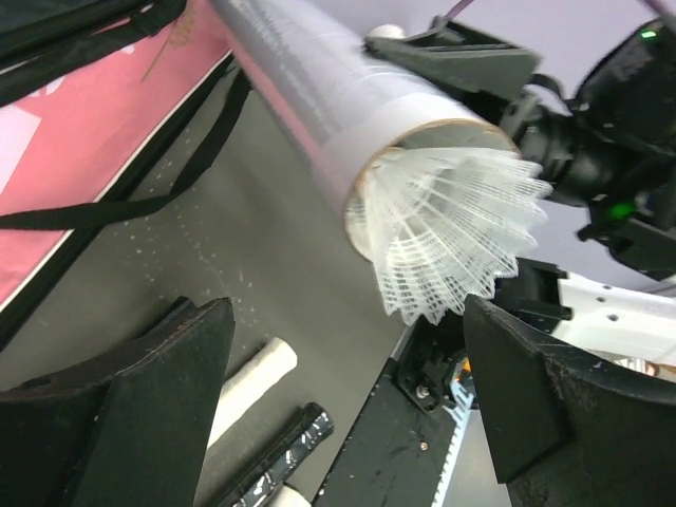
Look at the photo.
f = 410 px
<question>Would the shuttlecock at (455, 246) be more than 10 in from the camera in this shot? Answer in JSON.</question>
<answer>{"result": false}</answer>
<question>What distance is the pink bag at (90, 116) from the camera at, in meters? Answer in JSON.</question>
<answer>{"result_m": 0.312}</answer>
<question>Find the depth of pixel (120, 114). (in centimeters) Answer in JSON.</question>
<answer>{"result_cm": 32.9}</answer>
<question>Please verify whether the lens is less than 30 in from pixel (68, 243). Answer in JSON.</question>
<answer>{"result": true}</answer>
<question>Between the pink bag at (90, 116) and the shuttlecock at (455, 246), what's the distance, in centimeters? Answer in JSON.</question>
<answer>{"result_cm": 30.5}</answer>
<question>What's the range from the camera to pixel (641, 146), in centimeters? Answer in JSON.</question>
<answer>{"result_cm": 24.1}</answer>
